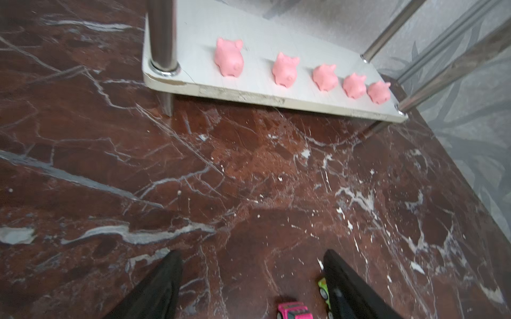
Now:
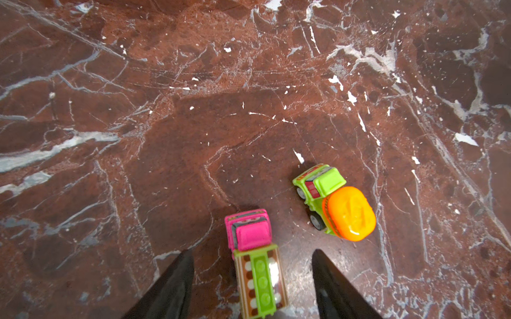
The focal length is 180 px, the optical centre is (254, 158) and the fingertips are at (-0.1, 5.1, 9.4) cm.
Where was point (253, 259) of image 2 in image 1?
out of view
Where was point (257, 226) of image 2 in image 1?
[306, 317]
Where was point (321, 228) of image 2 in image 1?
out of view
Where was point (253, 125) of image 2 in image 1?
[293, 235]
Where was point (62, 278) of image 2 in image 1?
out of view
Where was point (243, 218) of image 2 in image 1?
[294, 308]
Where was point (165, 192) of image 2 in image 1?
[240, 278]
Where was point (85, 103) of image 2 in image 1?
[198, 201]
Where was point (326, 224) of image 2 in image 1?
out of view
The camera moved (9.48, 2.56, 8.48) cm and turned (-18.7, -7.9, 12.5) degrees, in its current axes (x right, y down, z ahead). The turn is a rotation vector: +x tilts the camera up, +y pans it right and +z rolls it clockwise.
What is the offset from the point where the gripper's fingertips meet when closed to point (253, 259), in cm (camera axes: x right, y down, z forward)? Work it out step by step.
In image 1: out of view, so can't triangulate
Depth ≈ 9.7 cm
Right of the camera ≈ -0.1 cm
Down from the camera ≈ 5.1 cm
Offset = (right, down, depth) − fingertips = (-0.1, 5.1, 9.7) − (-0.1, 5.1, 9.4) = (0.0, 0.0, 0.3) cm
Would the fingertips close on that exact spot? yes
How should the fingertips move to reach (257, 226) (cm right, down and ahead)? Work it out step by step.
In image 1: (306, 317)
Lens distortion: small
With the camera's turn undone = (306, 317) rotated by (18.7, 7.9, -12.5) degrees = (345, 225)
Parallax in x = 345 − 257 = 88 px
Pixels from centre = 345 − 254 = 91 px
Depth = (focal length × move right − pixels from centre × move ahead) / parallax = (180 × 9.48 − 91 × 8.48) / 88 = (1706.4 − 771.68) / 88 = 934.72 / 88 = 10.6 cm
Right of the camera ≈ 0.2 cm
Down from the camera ≈ 3.8 cm
Offset = (right, down, depth) − fingertips = (0.2, 3.8, 10.6) − (-0.1, 5.1, 9.4) = (0.3, -1.3, 1.2) cm
Would the fingertips close on that exact spot? no
